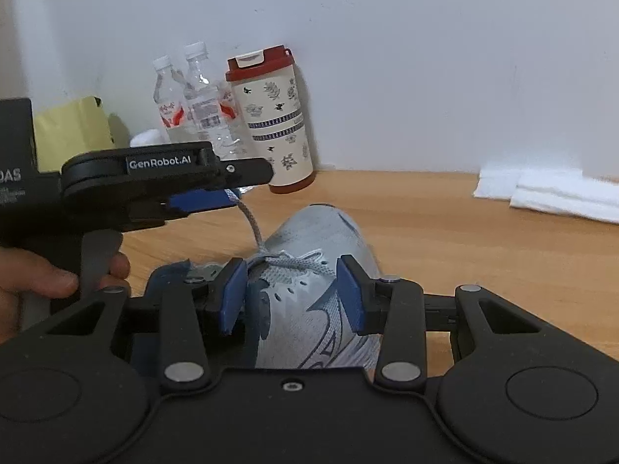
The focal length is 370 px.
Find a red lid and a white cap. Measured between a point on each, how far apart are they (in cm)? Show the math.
Red lid: at (276, 57), depth ≈ 42.4 cm
White cap: at (194, 50), depth ≈ 46.9 cm
Offset in the image plane ≈ 12.0 cm
Depth offset = 46.9 − 42.4 = 4.5 cm
Straight-line distance = √(offset in the image plane² + depth offset²) = √(12.0² + 4.5²) = 12.8 cm
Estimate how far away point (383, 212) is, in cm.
38.1
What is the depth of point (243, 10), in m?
0.472
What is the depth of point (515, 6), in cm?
28.1
